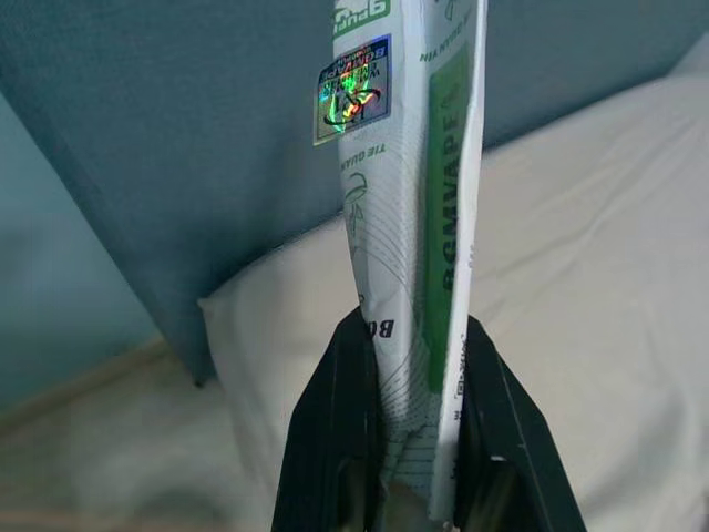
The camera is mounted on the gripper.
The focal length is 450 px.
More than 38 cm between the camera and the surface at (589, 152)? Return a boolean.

true

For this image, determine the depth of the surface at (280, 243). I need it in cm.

43

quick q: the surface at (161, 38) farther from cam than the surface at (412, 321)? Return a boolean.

true

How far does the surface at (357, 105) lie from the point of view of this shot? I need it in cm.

10

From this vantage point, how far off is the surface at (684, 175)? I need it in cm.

53

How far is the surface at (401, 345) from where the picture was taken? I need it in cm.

8

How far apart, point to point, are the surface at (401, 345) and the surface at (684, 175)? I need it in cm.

60

